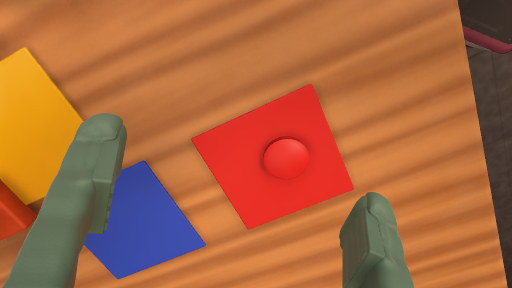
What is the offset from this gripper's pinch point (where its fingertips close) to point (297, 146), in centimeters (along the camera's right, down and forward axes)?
(4.9, -1.4, 18.3)

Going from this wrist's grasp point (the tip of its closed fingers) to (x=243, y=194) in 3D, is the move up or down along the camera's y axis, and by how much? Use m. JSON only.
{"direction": "down", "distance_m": 0.043}

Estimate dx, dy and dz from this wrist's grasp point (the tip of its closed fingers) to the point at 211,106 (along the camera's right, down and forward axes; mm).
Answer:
(-40, -56, 180)

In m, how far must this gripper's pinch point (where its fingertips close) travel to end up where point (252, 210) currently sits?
0.241

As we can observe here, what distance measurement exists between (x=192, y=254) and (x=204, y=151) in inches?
6.21

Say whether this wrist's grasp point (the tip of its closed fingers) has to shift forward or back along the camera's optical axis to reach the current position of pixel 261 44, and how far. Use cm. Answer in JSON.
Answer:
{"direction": "forward", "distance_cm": 15.4}

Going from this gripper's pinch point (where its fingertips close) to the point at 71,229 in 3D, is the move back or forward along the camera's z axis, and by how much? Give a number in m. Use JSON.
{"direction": "back", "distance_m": 0.062}

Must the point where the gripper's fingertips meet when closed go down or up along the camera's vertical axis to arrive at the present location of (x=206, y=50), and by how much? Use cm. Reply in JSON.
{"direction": "up", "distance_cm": 10.6}

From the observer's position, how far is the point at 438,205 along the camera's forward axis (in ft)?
1.217

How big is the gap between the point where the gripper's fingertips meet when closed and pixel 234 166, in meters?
0.207

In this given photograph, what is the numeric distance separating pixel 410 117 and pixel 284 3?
0.578 feet

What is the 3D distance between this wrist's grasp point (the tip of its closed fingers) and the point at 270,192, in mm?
226

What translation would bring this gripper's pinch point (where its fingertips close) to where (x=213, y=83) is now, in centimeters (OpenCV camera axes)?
(-3.7, -7.7, 16.9)

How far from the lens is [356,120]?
322 millimetres

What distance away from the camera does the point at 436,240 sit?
0.395m

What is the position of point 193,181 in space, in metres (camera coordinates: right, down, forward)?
(-0.073, 0.044, 0.354)

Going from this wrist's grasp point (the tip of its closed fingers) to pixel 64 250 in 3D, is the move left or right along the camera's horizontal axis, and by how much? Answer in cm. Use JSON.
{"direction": "left", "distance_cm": 3.6}

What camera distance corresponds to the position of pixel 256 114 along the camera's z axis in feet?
1.031

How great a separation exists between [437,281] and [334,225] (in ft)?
0.613

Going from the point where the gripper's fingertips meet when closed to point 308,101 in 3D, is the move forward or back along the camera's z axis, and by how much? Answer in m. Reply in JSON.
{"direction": "forward", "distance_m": 0.174}
